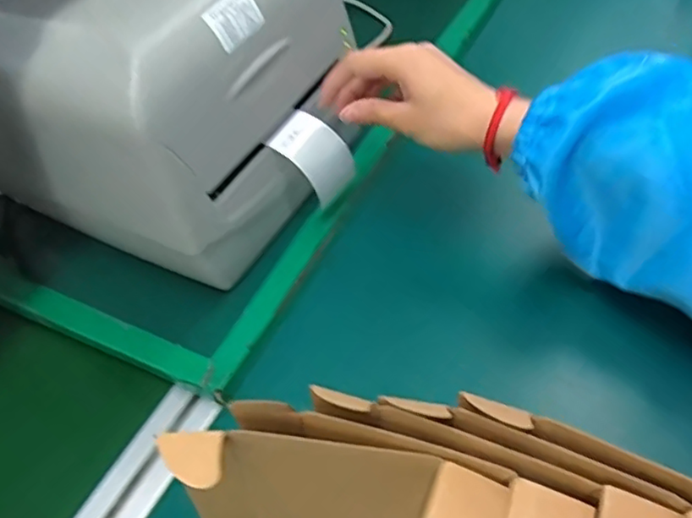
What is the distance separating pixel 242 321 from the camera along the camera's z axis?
0.425 metres

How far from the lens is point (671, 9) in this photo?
2.141 feet

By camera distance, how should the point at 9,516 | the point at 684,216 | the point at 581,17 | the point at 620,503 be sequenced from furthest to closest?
the point at 581,17 > the point at 9,516 > the point at 684,216 > the point at 620,503

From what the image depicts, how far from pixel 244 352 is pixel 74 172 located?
160 mm

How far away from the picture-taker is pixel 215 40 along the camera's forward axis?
36.4 cm

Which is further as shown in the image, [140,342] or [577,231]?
[140,342]

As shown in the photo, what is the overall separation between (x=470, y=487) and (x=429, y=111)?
24.2 cm

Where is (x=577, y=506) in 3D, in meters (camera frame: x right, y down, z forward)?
(0.077, 0.083, 0.207)

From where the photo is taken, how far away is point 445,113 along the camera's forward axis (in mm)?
381

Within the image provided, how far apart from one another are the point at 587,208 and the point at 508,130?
6.5 cm

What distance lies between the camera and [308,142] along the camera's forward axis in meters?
0.434

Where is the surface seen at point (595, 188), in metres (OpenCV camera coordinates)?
(0.143, -0.040, 0.356)

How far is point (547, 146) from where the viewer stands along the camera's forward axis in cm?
34.8

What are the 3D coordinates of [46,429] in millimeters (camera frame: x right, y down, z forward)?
(-315, 180, 653)

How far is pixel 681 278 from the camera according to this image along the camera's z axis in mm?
332

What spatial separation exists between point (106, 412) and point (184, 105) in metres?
0.464

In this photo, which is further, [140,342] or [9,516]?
[9,516]

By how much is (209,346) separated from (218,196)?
100mm

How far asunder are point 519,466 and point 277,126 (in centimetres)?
29.6

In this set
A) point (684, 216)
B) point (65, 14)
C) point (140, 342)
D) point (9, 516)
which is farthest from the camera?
point (9, 516)

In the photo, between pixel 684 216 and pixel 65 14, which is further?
pixel 65 14

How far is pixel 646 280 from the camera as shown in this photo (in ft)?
1.151

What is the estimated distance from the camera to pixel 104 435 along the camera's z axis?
687 millimetres
